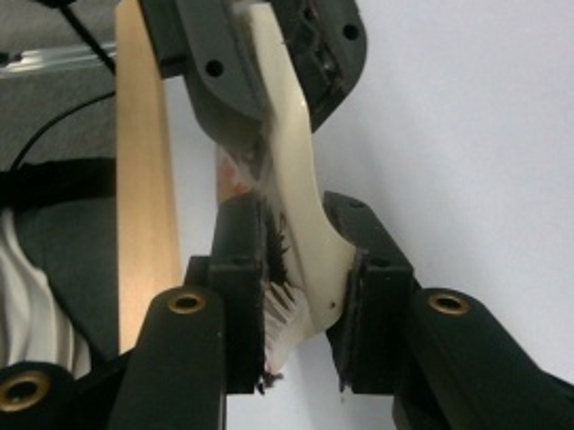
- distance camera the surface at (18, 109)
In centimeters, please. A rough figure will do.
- roughly 119cm
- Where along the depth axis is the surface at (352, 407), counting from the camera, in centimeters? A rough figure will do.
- roughly 27cm
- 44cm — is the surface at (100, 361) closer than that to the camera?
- yes
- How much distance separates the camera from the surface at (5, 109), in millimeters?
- roughly 1188mm
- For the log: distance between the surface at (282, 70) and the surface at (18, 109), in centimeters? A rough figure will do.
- roughly 136cm
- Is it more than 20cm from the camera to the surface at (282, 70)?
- no
